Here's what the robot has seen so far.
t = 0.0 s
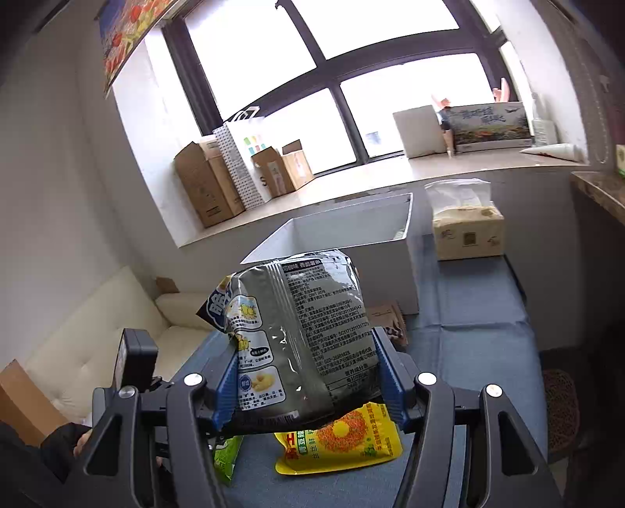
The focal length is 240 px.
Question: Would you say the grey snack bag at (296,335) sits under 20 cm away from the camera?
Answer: yes

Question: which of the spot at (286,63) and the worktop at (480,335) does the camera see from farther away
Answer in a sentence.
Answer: The spot at (286,63) is deeper.

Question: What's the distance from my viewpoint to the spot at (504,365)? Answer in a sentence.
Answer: That's 18.4 cm.

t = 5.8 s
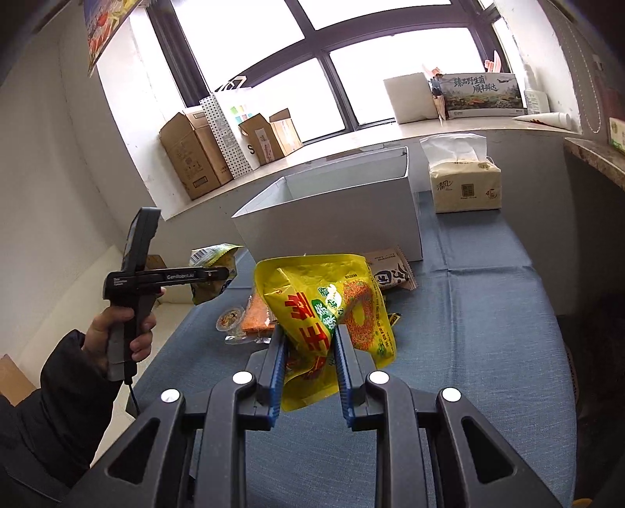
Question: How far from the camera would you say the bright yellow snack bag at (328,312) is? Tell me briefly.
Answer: About 11.1 cm from the camera.

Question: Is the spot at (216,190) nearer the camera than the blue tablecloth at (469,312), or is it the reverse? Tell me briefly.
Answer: The blue tablecloth at (469,312), by the look of it.

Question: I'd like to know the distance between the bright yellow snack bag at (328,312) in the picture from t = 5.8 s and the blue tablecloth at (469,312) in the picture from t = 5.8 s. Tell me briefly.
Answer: Somewhere around 19.0 cm.

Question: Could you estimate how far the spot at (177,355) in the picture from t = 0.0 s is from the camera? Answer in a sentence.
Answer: I'd estimate 93.3 cm.

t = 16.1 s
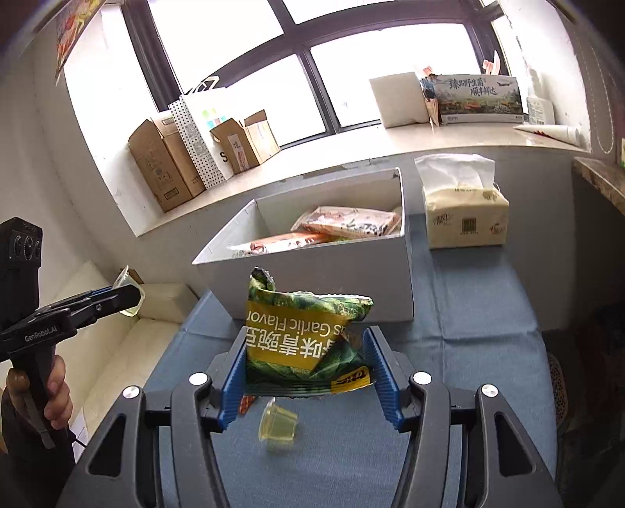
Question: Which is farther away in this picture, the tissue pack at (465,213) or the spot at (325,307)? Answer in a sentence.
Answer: The tissue pack at (465,213) is deeper.

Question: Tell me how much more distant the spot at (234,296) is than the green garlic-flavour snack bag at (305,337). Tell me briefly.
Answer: Around 24.0 cm deeper.

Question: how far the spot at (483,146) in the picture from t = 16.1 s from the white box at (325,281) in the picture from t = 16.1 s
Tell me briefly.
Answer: Around 38.6 cm, point to point.

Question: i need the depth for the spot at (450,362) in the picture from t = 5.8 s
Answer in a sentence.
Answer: I'd say 18.0 cm.

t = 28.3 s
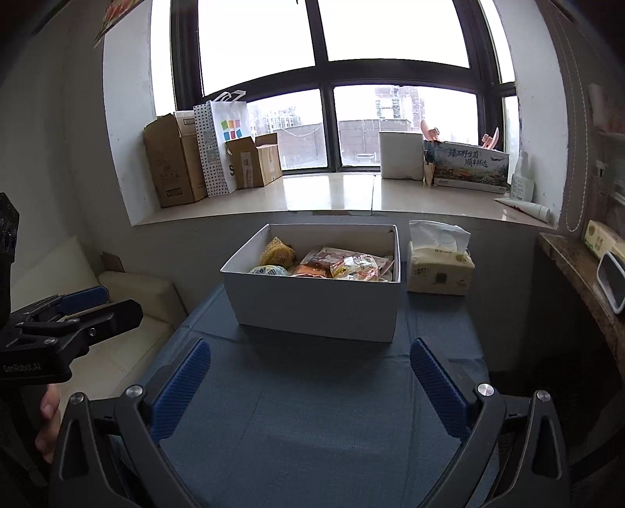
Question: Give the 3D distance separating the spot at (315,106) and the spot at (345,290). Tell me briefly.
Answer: About 96.0 cm, straight-line.

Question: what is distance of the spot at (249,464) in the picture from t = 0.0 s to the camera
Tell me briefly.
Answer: 20.3 cm.

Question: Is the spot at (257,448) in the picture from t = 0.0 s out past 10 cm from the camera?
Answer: yes

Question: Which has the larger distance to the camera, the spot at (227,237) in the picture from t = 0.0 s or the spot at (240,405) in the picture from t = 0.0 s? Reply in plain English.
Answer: Farther: the spot at (227,237) in the picture from t = 0.0 s

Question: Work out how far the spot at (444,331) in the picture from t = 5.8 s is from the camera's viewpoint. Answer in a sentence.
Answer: It's about 20.8 cm away.

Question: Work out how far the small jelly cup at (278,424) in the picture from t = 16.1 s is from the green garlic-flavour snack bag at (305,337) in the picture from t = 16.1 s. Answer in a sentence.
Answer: My estimate is 15.4 cm.

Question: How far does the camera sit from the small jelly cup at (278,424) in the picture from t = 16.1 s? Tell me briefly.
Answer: Maybe 19.2 cm.

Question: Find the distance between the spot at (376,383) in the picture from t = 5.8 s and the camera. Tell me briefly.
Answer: 6.9 cm, roughly.

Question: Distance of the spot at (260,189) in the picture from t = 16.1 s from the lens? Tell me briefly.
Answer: 51.7 cm.

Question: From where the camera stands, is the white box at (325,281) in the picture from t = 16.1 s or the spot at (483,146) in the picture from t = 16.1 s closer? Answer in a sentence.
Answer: The white box at (325,281) in the picture from t = 16.1 s is the nearer one.

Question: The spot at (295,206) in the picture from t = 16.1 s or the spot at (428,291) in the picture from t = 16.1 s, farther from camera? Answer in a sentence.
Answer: The farther one is the spot at (295,206) in the picture from t = 16.1 s.

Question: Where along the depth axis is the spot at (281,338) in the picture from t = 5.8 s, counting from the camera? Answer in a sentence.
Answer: That's 9.8 cm.

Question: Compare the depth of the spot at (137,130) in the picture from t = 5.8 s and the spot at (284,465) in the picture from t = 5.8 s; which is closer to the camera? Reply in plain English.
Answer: Looks like the spot at (284,465) in the picture from t = 5.8 s.

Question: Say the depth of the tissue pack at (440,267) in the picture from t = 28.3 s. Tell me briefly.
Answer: Roughly 41.2 cm.

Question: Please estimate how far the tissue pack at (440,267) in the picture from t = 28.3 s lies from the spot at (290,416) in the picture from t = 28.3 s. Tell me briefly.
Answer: Approximately 36.7 cm.

